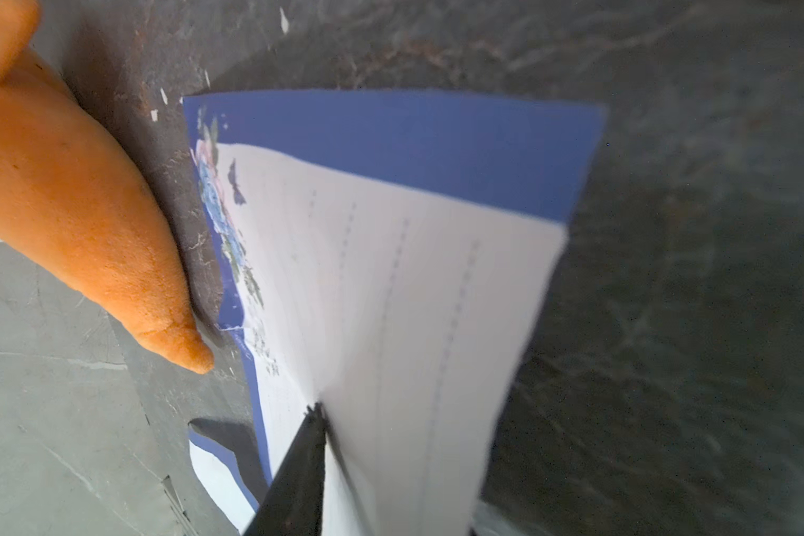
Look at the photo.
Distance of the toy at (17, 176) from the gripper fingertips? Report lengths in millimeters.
143
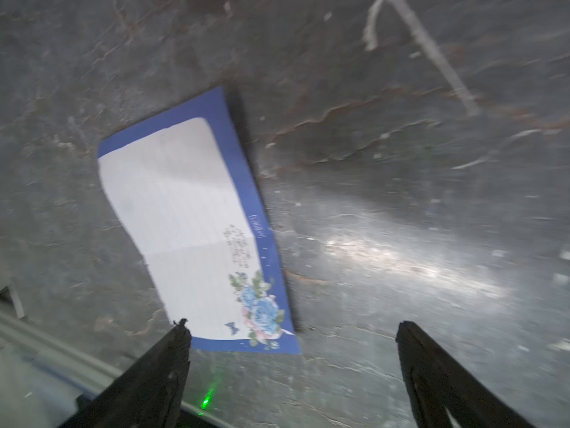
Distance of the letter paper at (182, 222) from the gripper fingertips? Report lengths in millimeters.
118
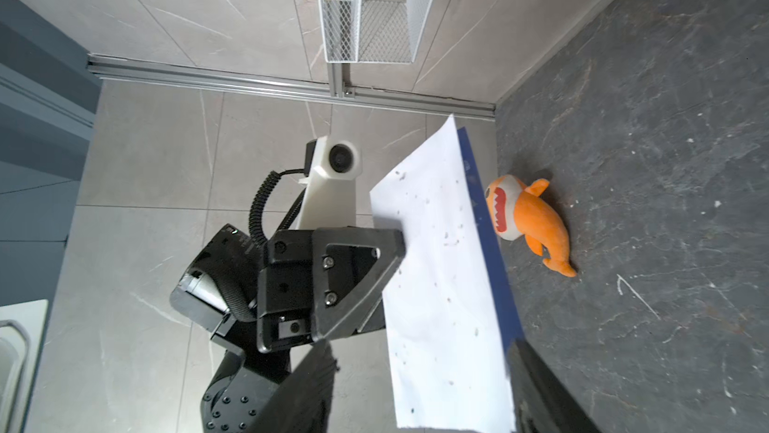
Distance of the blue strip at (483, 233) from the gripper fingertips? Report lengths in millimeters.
52
